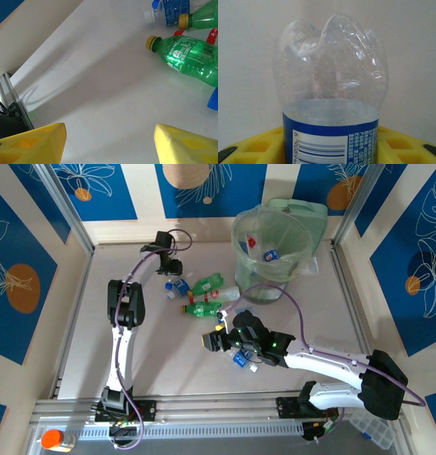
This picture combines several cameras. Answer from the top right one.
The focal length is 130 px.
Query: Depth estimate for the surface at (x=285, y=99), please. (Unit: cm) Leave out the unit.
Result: 10.4
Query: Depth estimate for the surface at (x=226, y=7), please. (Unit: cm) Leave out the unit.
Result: 10.2
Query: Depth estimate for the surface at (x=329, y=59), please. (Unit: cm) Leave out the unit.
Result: 9.8
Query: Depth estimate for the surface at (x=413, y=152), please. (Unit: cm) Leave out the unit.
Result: 5.7
